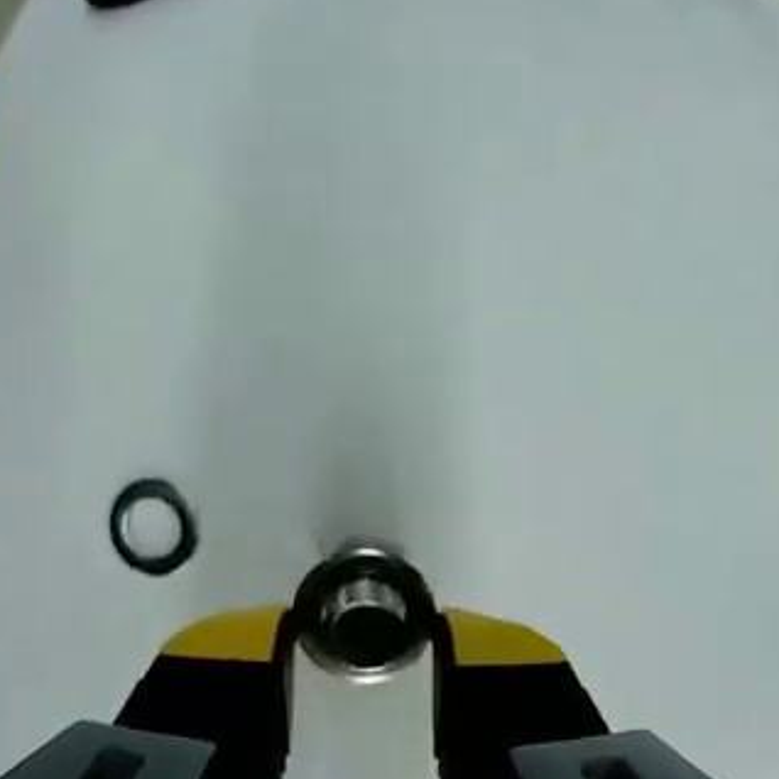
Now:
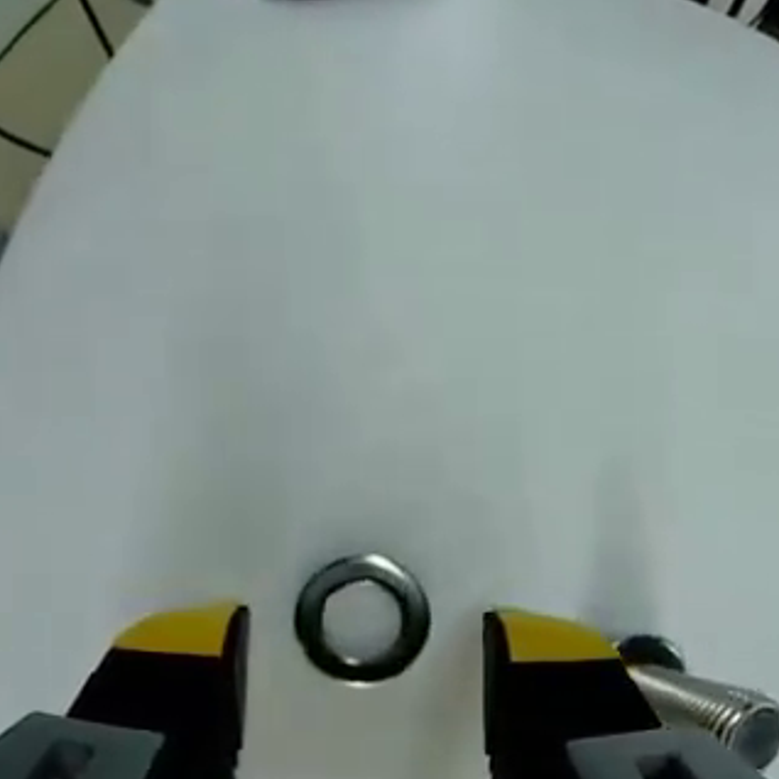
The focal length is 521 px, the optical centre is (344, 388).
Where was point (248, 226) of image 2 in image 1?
[67, 240]
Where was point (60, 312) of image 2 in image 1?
out of view
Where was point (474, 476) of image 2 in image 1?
[232, 420]
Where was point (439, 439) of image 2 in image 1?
[204, 393]
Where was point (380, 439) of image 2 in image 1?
[160, 399]
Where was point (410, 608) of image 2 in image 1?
[191, 528]
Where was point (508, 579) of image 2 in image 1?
[265, 502]
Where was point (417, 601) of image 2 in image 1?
[195, 522]
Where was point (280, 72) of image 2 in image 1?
[97, 89]
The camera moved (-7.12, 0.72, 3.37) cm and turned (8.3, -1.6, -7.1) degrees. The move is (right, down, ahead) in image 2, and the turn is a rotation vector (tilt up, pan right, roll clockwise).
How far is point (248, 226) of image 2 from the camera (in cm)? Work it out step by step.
In image 1: (67, 240)
Lens distortion: too large to triangulate
Depth by eye ≈ 16.7 cm
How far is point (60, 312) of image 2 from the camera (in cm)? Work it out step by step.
In image 1: out of view, so can't triangulate
Depth by eye ≈ 15.9 cm
